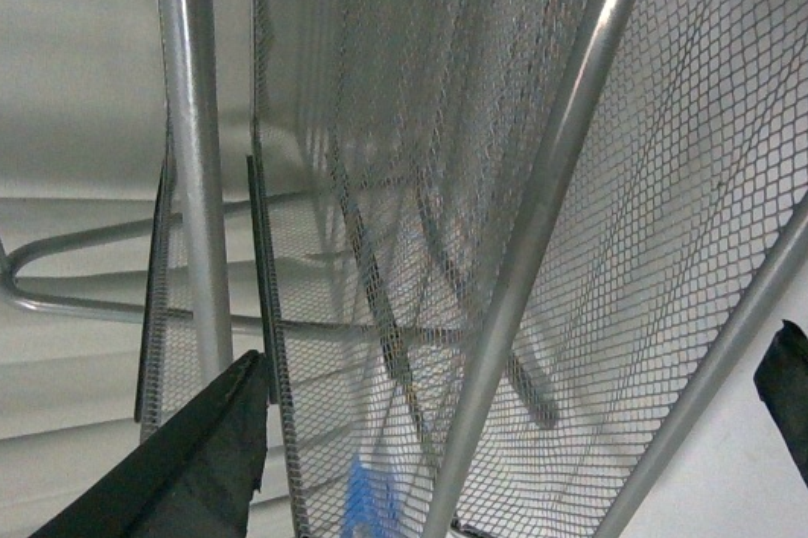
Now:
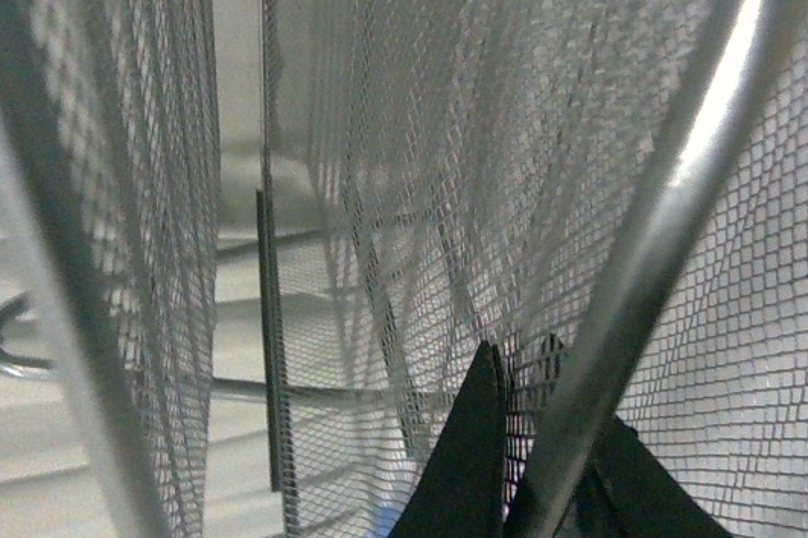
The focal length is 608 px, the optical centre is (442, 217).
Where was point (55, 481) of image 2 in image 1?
[52, 442]
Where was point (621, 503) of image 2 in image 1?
on the gripper
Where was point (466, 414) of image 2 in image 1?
on the gripper
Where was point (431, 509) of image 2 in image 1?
on the gripper
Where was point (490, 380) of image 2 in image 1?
on the gripper
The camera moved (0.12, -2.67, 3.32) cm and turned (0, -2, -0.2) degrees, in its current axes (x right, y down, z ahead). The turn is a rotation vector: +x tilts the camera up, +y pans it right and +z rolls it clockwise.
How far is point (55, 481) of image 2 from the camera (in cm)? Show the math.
In image 1: (52, 442)
Lens distortion: small
Corrected for the turn = (52, 442) rotated by (0, 2, 0.2) degrees = (81, 436)
Shift in y = 436 - 481 = -45 px
Pixels from centre = 436 - 217 = 219 px
Depth = (focal length * move down - pixels from centre * move ahead) / shift = (608 * (-2.67) - 219 * 3.32) / (-45) = (-1623.36 - 727.08) / (-45) = -2350.44 / (-45) = 52.2 cm
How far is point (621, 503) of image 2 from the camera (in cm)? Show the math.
In image 1: it moves with the camera, so can't triangulate
Depth by eye: about 6.6 cm
